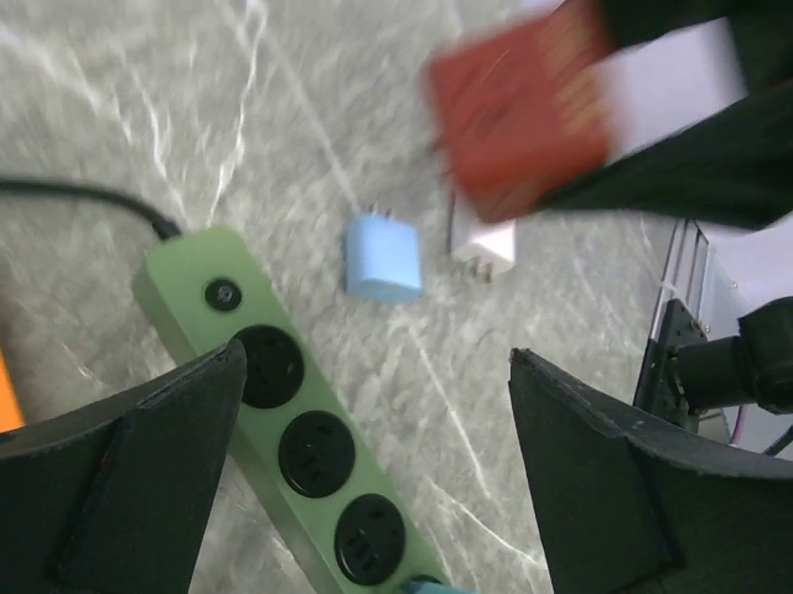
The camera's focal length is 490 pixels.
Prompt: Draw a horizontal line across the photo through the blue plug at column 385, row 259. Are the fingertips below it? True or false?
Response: True

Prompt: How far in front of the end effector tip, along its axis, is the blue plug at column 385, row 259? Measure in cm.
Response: 11.1 centimeters

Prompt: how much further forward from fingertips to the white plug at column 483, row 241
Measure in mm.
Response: 163 millimeters

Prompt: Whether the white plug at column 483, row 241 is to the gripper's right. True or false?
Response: True

